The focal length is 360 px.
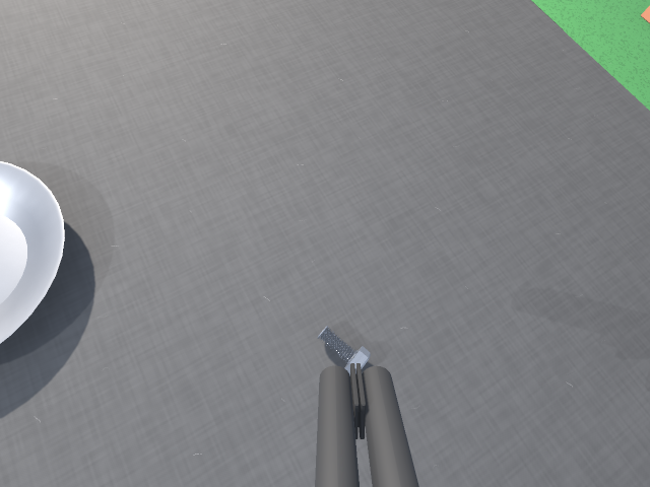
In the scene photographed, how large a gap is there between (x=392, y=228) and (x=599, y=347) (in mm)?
182

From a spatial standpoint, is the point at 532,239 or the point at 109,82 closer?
the point at 532,239

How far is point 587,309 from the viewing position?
289 millimetres

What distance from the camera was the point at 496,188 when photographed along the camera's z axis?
32.7 centimetres

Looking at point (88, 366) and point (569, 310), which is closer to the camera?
point (88, 366)

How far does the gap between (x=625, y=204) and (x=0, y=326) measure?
1.658 ft

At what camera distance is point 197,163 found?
31.5 centimetres

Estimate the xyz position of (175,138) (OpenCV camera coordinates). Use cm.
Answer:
(-13.4, -9.4, 32.3)

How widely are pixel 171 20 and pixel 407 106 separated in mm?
262

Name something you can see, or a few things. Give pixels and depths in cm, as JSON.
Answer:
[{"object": "bolt", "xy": [344, 350], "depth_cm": 25.2}]

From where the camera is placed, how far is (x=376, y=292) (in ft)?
0.93

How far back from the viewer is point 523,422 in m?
0.25

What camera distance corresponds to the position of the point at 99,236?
28.4 centimetres

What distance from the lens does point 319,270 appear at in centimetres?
28.6

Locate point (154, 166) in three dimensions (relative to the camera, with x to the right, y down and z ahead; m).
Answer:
(-0.146, -0.066, 0.311)

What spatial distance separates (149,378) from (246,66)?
0.970 ft

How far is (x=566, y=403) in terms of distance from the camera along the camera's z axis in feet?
0.86

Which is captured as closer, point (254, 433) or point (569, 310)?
point (254, 433)
